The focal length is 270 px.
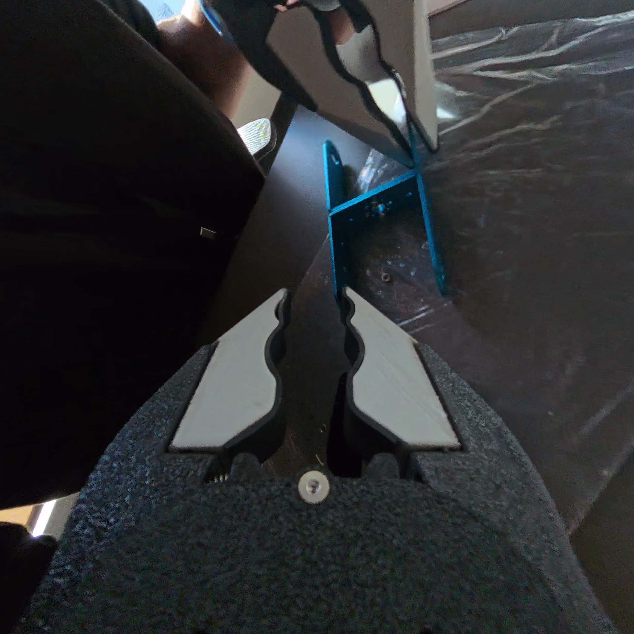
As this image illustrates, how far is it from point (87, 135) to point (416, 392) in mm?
236

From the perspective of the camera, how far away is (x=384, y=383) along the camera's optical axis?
0.258 ft

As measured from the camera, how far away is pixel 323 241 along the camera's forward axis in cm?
19.8

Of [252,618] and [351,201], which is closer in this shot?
[252,618]

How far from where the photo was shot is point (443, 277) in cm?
13.9

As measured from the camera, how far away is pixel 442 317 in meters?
0.141

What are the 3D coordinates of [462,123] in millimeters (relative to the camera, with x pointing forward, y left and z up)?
(155, -85, 113)

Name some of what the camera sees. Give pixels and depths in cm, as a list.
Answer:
- bracket [373,205]: 16.3 cm

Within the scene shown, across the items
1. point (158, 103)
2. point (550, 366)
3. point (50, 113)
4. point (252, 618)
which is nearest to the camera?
point (252, 618)

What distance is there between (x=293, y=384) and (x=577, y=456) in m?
0.145

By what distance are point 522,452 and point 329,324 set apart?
0.128 m

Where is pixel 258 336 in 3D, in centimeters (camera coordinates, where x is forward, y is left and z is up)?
(9.7, 2.2, -0.7)

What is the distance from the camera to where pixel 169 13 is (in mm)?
1289

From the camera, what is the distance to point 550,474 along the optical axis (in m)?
0.106

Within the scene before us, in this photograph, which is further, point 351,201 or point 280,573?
point 351,201

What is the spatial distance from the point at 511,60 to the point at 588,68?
0.037 metres

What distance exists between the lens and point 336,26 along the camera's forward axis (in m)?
0.166

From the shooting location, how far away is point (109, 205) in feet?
0.592
